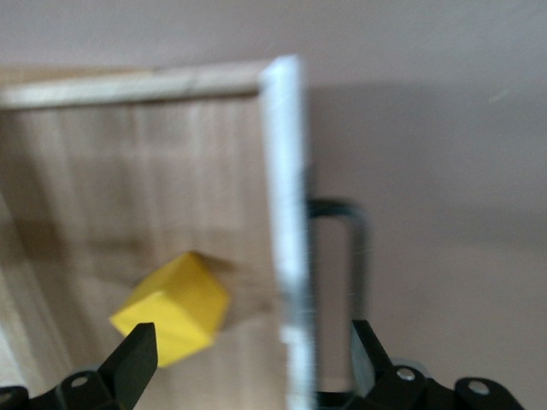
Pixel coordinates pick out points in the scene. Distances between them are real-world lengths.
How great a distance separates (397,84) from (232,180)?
176 mm

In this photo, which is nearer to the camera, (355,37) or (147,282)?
(147,282)

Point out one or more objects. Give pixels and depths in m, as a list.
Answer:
- block (175, 318): 0.214 m

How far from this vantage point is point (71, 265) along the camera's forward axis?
0.911 ft

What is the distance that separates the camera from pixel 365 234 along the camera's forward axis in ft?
1.13

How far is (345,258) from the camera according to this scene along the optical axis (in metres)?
0.36

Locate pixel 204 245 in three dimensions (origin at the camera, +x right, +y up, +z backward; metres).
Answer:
(-0.052, -0.029, -0.244)

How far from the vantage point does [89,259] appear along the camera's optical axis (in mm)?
272

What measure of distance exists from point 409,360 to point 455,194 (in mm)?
208

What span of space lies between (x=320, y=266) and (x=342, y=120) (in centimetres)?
15.9

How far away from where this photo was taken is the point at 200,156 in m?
0.22

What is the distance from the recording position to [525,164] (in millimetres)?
291

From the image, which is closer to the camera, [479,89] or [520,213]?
[479,89]

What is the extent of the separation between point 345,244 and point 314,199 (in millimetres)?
60

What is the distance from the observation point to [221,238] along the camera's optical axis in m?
0.24

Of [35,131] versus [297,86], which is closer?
[35,131]

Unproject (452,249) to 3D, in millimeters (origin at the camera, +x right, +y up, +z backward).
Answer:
(179, -44, -332)

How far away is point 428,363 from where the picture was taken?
0.39 m
